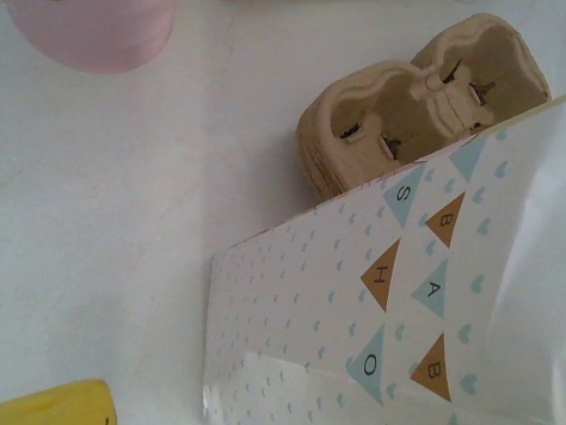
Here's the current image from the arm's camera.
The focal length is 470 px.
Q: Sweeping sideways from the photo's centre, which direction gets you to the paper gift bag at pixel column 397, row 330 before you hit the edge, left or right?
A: right
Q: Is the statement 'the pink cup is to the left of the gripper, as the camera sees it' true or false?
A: true
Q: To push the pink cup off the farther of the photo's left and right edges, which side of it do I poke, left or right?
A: left
